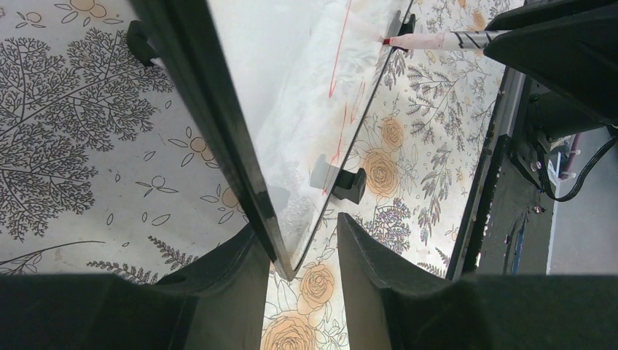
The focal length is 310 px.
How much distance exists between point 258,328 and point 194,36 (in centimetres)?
9.7

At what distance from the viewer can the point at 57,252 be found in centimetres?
14.2

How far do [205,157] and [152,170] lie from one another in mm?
30

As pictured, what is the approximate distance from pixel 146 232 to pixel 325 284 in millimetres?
116

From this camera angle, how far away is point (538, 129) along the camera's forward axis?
0.407 metres

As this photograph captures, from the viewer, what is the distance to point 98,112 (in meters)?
0.161

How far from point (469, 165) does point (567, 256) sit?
212mm

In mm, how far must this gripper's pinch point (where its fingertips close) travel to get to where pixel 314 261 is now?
72

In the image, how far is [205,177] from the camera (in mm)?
184

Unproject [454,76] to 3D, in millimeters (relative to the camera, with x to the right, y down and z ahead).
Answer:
(161, -114, 349)

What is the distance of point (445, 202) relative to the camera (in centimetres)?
29.7

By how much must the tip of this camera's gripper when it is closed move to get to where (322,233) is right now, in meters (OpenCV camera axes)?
(0.010, 0.020, 0.069)

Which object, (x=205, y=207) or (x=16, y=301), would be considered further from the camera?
(x=205, y=207)

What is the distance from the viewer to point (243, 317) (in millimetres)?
82

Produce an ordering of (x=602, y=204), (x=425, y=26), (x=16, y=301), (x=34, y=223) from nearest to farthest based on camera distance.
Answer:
1. (x=16, y=301)
2. (x=34, y=223)
3. (x=425, y=26)
4. (x=602, y=204)

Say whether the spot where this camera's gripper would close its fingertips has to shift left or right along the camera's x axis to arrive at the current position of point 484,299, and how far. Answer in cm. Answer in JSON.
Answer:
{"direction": "right", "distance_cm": 2.1}

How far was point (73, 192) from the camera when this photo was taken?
0.149 meters

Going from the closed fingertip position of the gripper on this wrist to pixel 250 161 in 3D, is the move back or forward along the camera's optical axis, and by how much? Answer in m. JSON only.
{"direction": "back", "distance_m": 0.080}

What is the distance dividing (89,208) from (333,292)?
0.500 ft

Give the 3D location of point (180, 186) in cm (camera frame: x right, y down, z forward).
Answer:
(-7.3, 0.4, 17.6)

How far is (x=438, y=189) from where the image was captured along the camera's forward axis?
0.295 m

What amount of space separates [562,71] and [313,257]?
0.578 ft

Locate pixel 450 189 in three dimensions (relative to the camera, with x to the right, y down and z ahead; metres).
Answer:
(0.137, 0.011, 0.305)

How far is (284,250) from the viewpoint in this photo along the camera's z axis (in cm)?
13.0

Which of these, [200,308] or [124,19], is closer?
[200,308]

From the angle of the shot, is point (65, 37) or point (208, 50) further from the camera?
point (65, 37)

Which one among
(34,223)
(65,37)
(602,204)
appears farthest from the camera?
(602,204)
